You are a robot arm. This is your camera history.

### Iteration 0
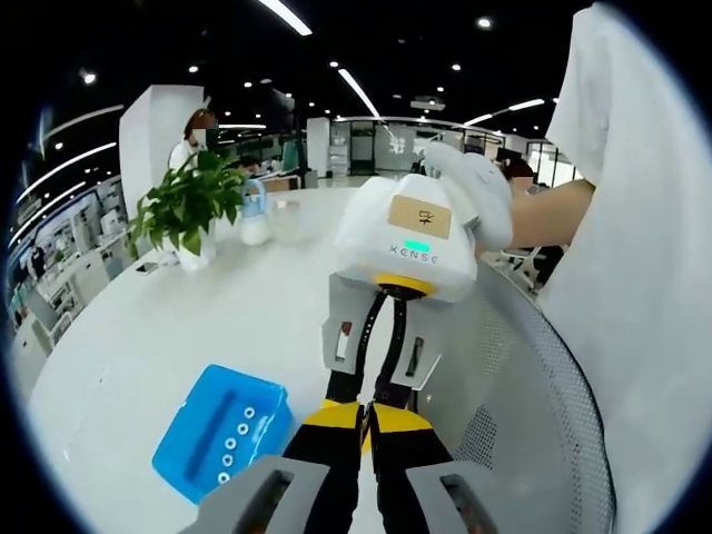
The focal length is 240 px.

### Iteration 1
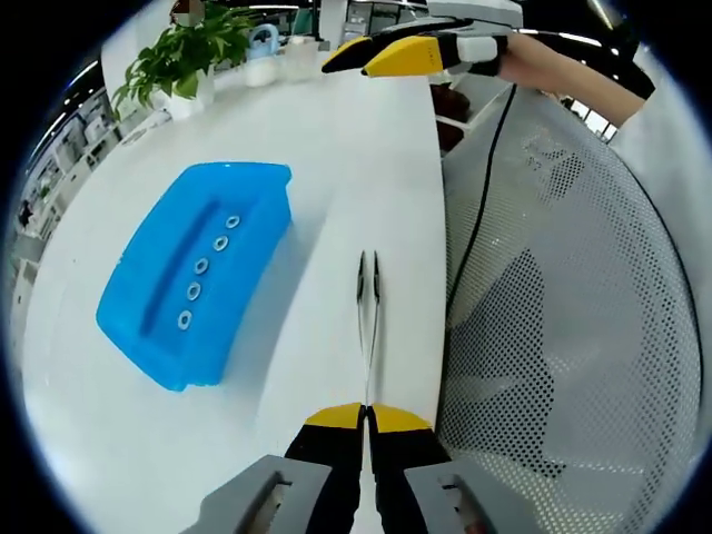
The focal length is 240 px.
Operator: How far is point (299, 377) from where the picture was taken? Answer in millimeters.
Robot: 140
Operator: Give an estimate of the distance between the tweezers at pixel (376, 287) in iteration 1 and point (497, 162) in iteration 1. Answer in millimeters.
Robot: 188
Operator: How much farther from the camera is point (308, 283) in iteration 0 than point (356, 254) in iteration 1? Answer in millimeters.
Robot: 310
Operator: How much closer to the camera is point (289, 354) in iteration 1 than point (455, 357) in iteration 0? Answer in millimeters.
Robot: 127
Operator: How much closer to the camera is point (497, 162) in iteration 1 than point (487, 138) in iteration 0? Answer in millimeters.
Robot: 4121
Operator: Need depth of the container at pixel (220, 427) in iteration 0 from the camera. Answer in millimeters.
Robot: 213
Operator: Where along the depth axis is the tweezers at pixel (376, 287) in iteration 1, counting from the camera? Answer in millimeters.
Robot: 171
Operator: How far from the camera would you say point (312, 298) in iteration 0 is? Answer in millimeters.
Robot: 448
